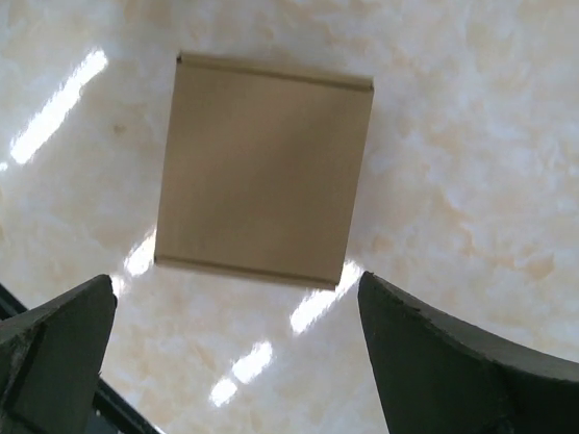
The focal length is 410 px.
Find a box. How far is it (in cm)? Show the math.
Location: (267, 141)
Edge pixels: (247, 274), (276, 66)
Span in the image = sqrt((276 - 247)**2 + (274 - 66)**2) = 210 px
True span ~ 10.8 cm
Depth = focal length * true span / span in the image = 410 * 10.8 / 210 = 21.1 cm
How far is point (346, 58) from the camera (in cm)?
26.2
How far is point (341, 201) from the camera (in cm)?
21.4
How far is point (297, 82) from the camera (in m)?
0.206
